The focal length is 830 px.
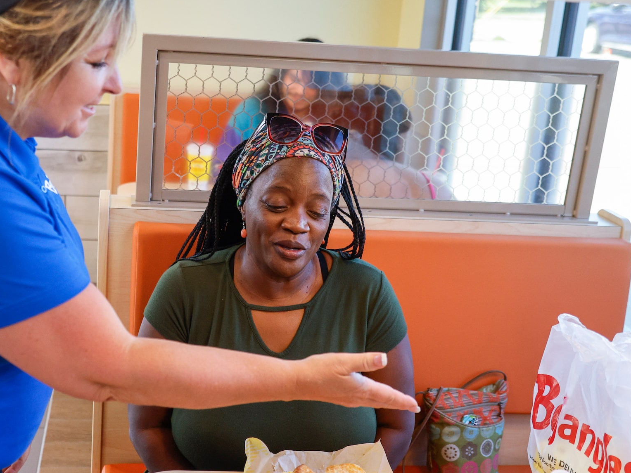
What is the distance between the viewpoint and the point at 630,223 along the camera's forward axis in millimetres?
2044

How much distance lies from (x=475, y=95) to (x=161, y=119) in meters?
0.75

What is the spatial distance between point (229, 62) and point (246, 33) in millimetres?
2692

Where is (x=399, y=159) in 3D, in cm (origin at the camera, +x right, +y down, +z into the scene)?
(21, -19, 213)

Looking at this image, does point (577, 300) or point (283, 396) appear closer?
point (283, 396)

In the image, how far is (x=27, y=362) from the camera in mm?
945

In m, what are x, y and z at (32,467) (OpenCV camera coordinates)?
(-0.93, 0.76, 2.68)

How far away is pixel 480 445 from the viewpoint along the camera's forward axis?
1855 mm

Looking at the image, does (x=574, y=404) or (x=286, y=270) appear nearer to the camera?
(x=574, y=404)

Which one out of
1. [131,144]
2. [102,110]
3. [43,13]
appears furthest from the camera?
[102,110]

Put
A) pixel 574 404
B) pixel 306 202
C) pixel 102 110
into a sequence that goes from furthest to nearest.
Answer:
pixel 102 110
pixel 306 202
pixel 574 404

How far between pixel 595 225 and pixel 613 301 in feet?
0.62

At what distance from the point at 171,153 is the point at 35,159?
87 centimetres

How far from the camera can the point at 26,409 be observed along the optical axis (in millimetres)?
1132

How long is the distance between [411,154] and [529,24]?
183 centimetres

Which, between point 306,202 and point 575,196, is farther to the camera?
point 575,196

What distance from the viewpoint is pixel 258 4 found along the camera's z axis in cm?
440

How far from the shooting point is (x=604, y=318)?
2004 mm

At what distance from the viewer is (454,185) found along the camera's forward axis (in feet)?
6.92

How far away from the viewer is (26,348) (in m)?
0.93

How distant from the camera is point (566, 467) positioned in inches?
46.0

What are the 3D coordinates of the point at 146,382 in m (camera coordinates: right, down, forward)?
(-0.20, 0.17, 0.98)

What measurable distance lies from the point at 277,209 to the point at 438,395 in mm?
633
